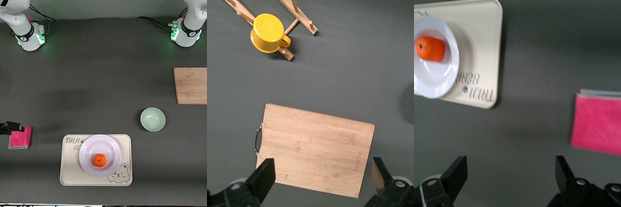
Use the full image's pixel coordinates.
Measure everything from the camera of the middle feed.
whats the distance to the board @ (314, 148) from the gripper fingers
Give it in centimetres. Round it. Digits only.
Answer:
36
